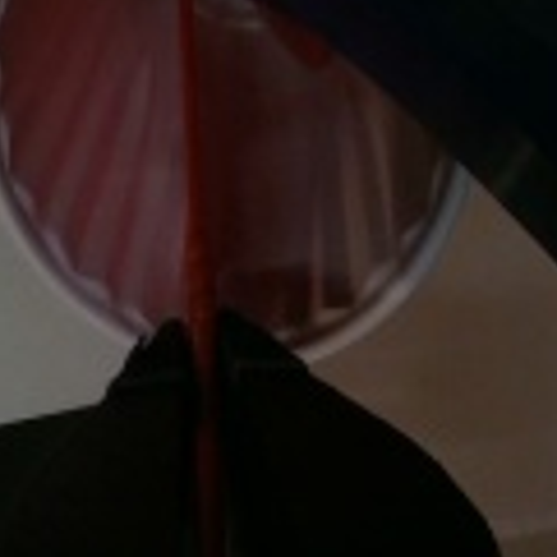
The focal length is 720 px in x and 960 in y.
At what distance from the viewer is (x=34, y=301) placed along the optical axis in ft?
1.034

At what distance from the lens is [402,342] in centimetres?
32.1

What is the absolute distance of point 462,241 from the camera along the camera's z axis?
29.5 centimetres

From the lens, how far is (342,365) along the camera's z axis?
329mm

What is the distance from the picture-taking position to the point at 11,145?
6.79 inches

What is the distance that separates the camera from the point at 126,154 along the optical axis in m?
0.202

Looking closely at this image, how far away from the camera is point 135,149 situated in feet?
0.669

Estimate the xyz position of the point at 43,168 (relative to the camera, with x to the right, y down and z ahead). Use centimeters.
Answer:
(-6.2, -2.2, 18.3)

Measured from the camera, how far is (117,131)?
0.660ft

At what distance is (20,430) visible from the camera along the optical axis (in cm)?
35.8
